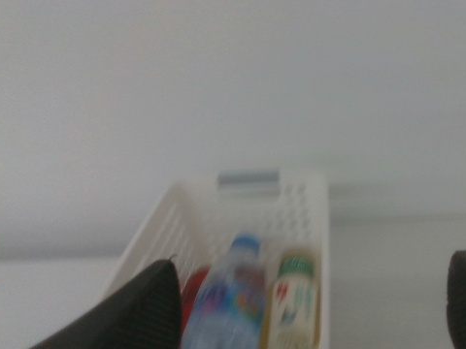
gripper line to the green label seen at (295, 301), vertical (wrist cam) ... 8 inches down
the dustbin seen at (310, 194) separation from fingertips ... 16 inches
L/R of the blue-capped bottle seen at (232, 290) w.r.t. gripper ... Left
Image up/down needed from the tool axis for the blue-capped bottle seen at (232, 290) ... Down
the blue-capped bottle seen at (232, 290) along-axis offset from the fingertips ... 11 inches
